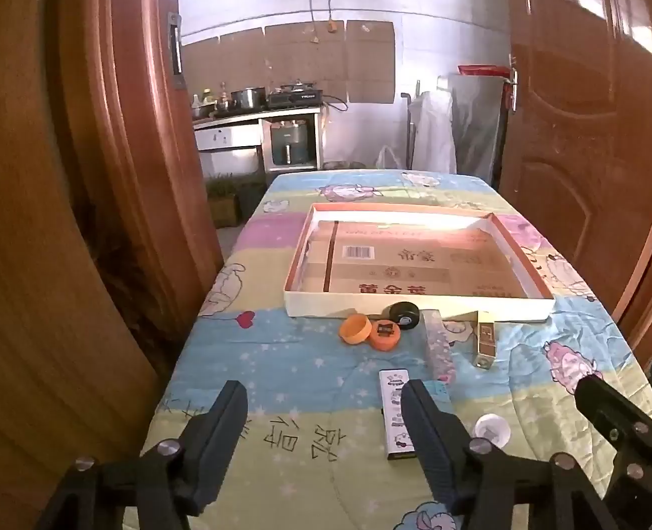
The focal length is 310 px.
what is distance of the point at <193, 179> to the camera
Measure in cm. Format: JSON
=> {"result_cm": 33}
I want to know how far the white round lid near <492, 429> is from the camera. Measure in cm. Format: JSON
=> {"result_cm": 19}
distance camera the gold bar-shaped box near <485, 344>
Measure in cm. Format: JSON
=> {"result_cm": 25}
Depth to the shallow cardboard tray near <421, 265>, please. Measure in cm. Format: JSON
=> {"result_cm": 38}
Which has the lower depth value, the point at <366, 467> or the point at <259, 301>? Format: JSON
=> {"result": "point at <366, 467>"}
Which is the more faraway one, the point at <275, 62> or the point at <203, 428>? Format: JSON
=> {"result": "point at <275, 62>"}
